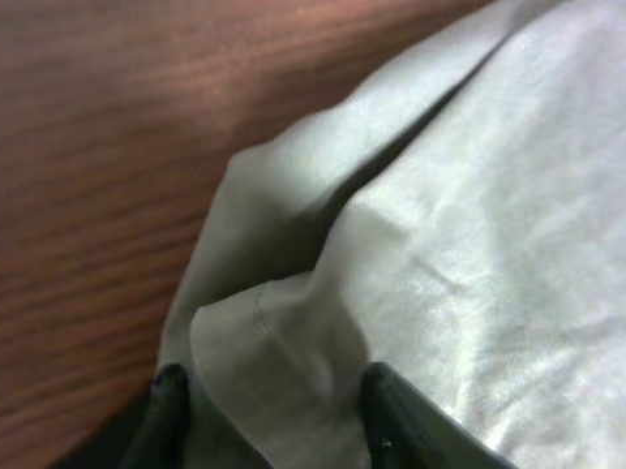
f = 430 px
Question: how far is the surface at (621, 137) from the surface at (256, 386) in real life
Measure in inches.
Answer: ~5.6 inches

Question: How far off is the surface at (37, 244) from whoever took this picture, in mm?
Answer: ~99 millimetres

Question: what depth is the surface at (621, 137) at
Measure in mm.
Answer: ~148 millimetres

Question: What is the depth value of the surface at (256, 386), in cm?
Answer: ~10.5 centimetres

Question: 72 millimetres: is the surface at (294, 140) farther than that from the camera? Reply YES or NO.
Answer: YES

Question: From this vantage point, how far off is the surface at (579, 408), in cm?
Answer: ~13.3 centimetres

